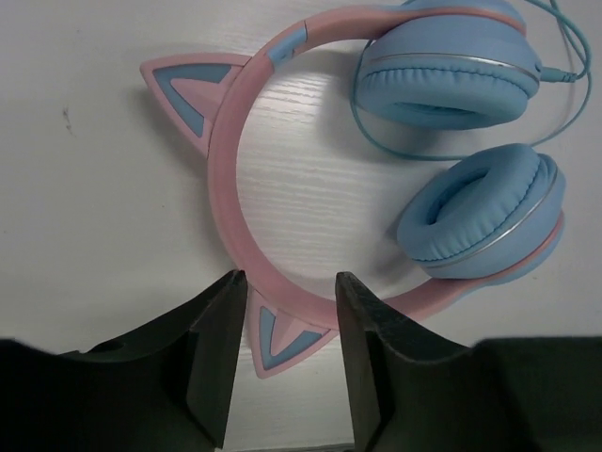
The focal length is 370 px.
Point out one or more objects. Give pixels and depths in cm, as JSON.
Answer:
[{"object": "pink headband", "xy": [224, 198], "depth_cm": 18.3}]

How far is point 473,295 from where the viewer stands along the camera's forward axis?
260 mm

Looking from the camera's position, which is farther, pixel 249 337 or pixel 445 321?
pixel 445 321

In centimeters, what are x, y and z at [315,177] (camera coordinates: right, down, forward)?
(0.7, -3.2, 22.0)

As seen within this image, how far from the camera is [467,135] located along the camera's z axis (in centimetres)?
24.4

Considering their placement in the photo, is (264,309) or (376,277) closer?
(264,309)

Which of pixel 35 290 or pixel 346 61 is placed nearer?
pixel 35 290

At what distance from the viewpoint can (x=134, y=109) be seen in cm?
19.1

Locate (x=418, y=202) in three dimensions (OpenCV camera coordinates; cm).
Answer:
(7.1, -1.8, 22.7)

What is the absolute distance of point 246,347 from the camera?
219mm

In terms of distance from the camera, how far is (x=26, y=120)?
179 millimetres

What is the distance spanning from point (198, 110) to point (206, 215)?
0.06 metres

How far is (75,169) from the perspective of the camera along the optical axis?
0.19m

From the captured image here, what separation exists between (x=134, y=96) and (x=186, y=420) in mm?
169

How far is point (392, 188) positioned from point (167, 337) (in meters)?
0.18

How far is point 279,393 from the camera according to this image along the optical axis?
228 mm

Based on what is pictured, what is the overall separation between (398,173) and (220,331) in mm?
165

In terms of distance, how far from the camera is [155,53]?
190mm
